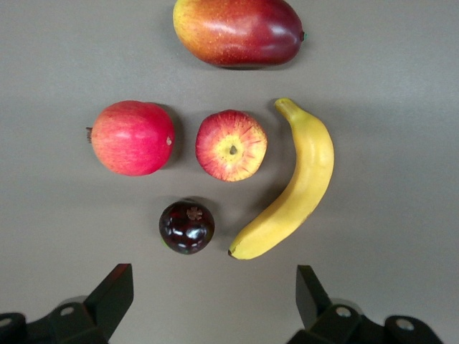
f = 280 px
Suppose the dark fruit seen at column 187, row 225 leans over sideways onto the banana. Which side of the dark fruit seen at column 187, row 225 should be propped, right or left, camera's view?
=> Right.
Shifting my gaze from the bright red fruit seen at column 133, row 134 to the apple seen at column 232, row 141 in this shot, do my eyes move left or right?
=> Right.
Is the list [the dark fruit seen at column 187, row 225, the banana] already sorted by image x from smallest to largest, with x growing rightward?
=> Yes.
